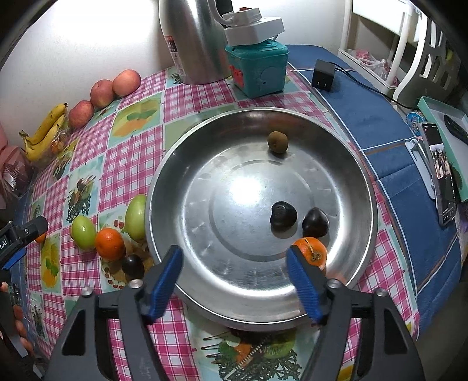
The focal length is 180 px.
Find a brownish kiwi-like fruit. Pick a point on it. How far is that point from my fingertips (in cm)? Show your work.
Where the fingertips would meet: at (234, 251), depth ≈ 12.9 cm
Brownish kiwi-like fruit: at (277, 139), depth ≈ 19.4 cm
Forward = object depth - fingertip depth = 19.4 - 12.9 = 6.5 cm
Right of the fingertips ≈ 4.9 cm
Down from the fingertips ≈ -10.8 cm
Total distance = sqrt(forward^2 + right^2 + down^2) = sqrt(6.5^2 + 4.9^2 + (-10.8)^2) = 13.5 cm
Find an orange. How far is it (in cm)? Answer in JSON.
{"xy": [109, 243], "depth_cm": 16.3}
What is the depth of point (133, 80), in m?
0.305
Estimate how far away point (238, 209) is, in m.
0.190
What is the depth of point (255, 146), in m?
0.216
